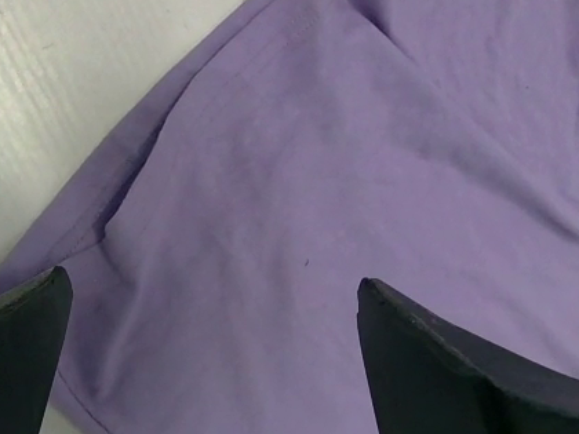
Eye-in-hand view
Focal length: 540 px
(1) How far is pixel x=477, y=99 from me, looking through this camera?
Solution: About 346 mm.
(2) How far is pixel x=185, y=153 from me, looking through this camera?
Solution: About 237 mm.
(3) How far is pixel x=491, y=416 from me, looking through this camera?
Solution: About 76 mm.
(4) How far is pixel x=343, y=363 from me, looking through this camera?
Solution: About 312 mm.
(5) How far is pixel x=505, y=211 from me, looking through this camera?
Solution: About 377 mm.
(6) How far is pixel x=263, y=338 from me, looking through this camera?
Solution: About 277 mm.
